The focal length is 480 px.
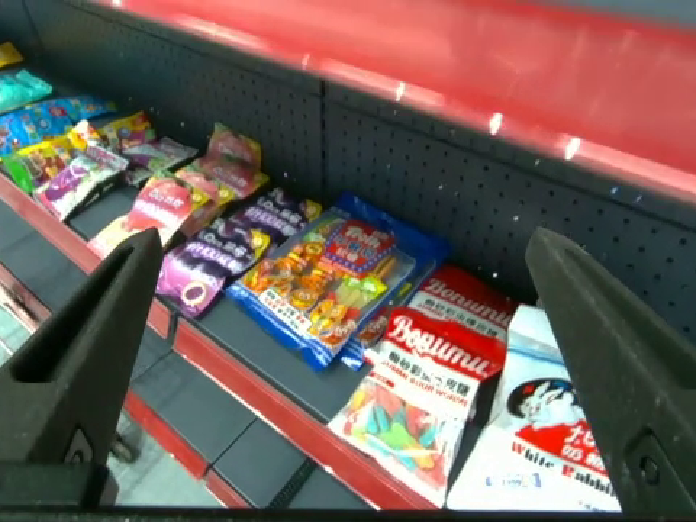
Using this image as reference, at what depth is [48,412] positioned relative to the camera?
2.78 inches

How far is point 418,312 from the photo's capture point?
56.0cm

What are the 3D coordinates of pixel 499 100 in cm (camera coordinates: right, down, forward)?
(5.1, -5.4, 16.7)

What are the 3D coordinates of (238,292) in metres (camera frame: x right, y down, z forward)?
(-0.135, 0.040, 0.582)

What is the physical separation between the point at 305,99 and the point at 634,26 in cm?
56.7

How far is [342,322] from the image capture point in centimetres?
54.8

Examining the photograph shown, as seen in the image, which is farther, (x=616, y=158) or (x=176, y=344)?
(x=176, y=344)

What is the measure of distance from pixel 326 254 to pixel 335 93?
212 millimetres

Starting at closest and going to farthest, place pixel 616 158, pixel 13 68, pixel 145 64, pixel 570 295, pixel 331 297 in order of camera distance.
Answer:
pixel 570 295 → pixel 616 158 → pixel 331 297 → pixel 145 64 → pixel 13 68

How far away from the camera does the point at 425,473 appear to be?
1.520ft

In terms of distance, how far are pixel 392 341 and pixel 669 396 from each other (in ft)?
1.476

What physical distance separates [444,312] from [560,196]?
18.1 cm

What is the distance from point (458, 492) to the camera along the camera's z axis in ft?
1.490

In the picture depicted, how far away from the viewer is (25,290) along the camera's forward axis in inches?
41.51

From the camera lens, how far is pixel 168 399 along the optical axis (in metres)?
0.938

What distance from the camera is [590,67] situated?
0.500 feet

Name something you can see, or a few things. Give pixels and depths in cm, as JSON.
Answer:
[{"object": "candy bags", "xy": [329, 276], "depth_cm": 59.3}]

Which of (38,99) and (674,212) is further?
(38,99)
